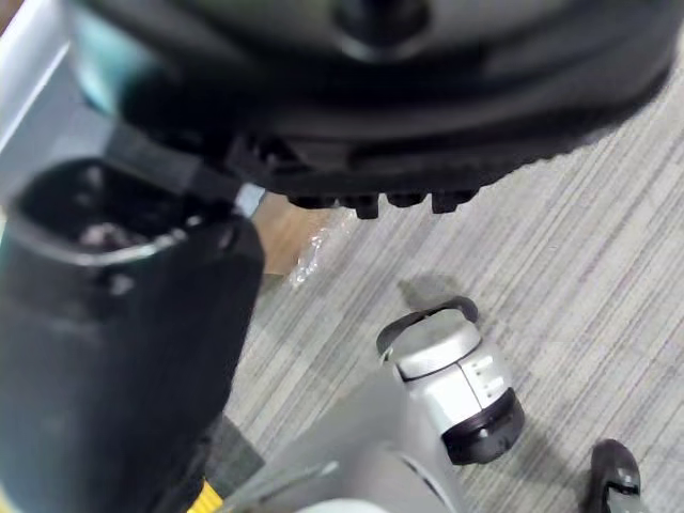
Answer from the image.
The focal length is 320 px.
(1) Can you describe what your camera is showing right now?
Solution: Dark, blurry parts loom close to the camera at the top and left, above a grey streaked floor with white-and-black robot-like parts on it or just above it.
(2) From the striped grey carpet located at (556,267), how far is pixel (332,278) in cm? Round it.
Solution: about 42 centimetres
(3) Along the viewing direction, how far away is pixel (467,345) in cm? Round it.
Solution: about 25 centimetres
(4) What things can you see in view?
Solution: I see large black parts up close, a grey and white mechanical-looking part with black ends, a grey streaked floor, a brown cardboard-like piece and a bit of yellow.
